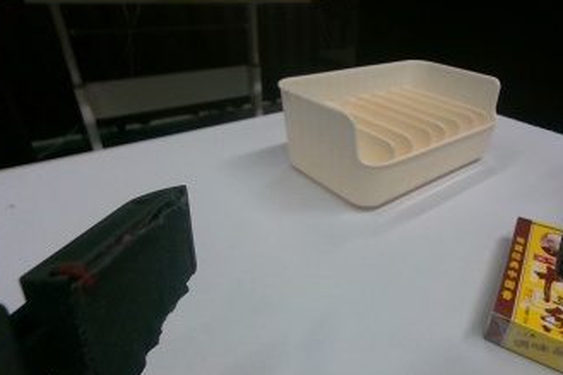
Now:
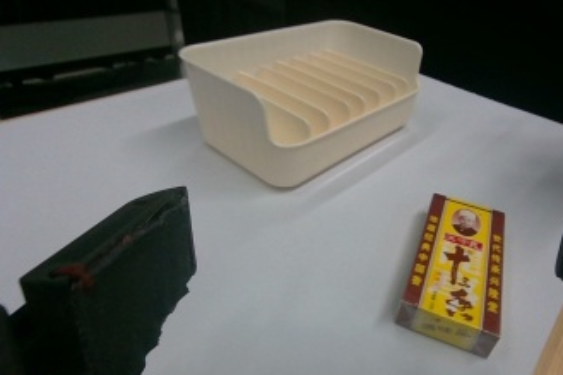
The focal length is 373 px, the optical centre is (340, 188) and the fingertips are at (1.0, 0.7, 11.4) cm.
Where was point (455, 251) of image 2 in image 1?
[546, 271]
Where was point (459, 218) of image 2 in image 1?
[547, 241]
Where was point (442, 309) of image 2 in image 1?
[537, 324]
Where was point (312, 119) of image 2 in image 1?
[396, 141]
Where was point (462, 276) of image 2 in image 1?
[557, 295]
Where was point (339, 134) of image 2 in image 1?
[421, 158]
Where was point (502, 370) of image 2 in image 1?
out of view
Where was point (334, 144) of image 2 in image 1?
[415, 169]
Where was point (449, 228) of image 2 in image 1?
[537, 249]
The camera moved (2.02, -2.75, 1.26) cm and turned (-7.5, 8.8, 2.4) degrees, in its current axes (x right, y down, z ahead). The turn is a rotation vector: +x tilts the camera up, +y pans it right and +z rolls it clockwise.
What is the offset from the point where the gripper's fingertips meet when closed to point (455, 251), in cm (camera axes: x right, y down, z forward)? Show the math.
Same point in image 1: (546, 271)
Lens distortion: small
Corrected for the turn = (546, 271) rotated by (7.5, -8.8, -2.4) degrees = (476, 210)
Parallax in y = 210 − 251 = -41 px
Pixels from centre = 210 − 188 = 22 px
Depth = (focal length × move down − pixels from centre × move ahead) ÷ parallax = (373 × (-2.75) − 22 × 1.26) ÷ (-41) = (-1025.75 − 27.72) ÷ (-41) = -1053.47 ÷ (-41) = 25.7 cm
Right of the camera = (x − centre x) × depth ÷ focal length = (455 − 340) × 25.7 ÷ 373 = 7.9 cm
Down from the camera = (y − centre y) × depth ÷ focal length = (251 − 188) × 25.7 ÷ 373 = 4.3 cm
Offset = (right, down, depth) − fingertips = (7.9, 4.3, 25.7) − (1.0, 0.7, 11.4) = (6.9, 3.6, 14.3) cm
Between the fingers? no
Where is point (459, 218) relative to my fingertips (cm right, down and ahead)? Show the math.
Same point in image 1: (547, 241)
Lens distortion: small
Corrected for the turn = (547, 241) rotated by (7.5, -8.8, -2.4) degrees = (477, 183)
Parallax in y = 183 − 218 = -35 px
Pixels from centre = 183 − 188 = -5 px
Depth = (focal length × move down − pixels from centre × move ahead) ÷ parallax = (373 × (-2.75) − (-5) × 1.26) ÷ (-35) = (-1025.75 − (-6.3)) ÷ (-35) = -1019.45 ÷ (-35) = 29.1 cm
Right of the camera = (x − centre x) × depth ÷ focal length = (459 − 340) × 29.1 ÷ 373 = 9.3 cm
Down from the camera = (y − centre y) × depth ÷ focal length = (218 − 188) × 29.1 ÷ 373 = 2.3 cm
Offset = (right, down, depth) − fingertips = (9.3, 2.3, 29.1) − (1.0, 0.7, 11.4) = (8.3, 1.6, 17.7) cm
Between the fingers? no
